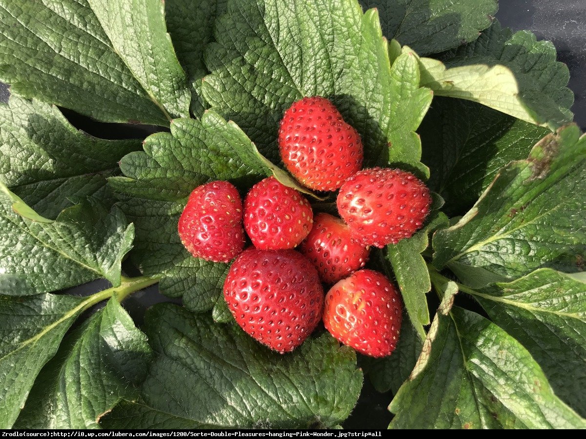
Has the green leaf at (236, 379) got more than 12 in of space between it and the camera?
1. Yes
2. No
2
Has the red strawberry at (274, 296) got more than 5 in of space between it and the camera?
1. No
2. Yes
2
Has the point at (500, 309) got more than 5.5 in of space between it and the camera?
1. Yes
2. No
1
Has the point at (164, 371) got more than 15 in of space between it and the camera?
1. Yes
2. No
2
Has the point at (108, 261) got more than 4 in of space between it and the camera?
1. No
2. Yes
2
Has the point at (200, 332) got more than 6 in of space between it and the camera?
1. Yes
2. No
1
